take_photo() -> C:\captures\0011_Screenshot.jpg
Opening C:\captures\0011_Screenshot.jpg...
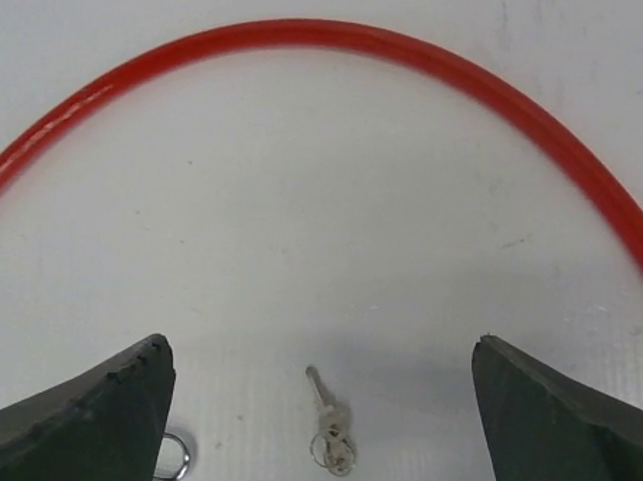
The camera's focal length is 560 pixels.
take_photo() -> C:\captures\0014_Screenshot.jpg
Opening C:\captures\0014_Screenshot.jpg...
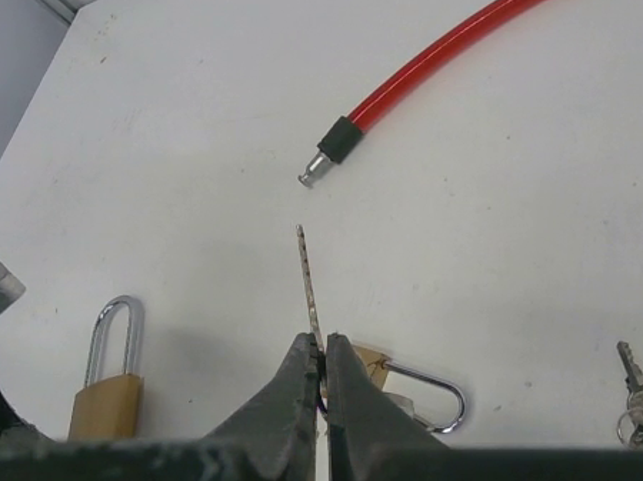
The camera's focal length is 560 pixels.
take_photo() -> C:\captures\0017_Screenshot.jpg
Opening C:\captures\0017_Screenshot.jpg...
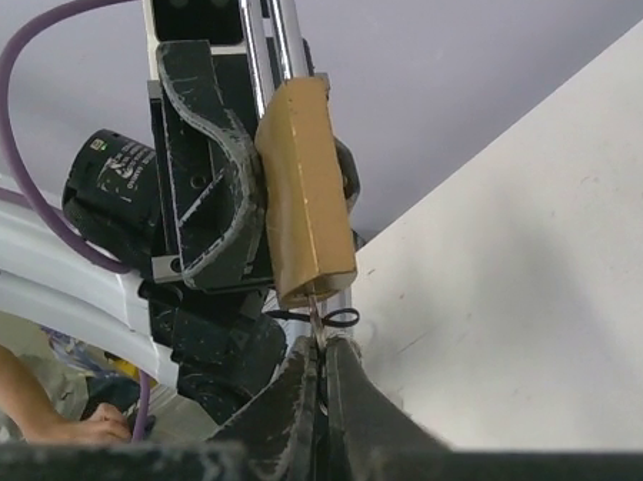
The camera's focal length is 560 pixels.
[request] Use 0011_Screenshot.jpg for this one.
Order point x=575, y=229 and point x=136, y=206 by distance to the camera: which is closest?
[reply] point x=575, y=229
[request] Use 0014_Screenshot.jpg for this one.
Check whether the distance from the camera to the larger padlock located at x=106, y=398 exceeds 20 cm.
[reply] yep
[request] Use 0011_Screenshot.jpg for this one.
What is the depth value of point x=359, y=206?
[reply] approximately 25.8 cm
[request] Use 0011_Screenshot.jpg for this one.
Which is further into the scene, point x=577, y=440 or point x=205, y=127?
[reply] point x=205, y=127
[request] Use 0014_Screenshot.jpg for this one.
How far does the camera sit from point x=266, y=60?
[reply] approximately 46.5 cm
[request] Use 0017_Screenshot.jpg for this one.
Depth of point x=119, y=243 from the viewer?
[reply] approximately 31.6 cm
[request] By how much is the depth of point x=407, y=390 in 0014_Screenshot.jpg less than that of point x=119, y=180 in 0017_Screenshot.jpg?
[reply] 3.9 cm
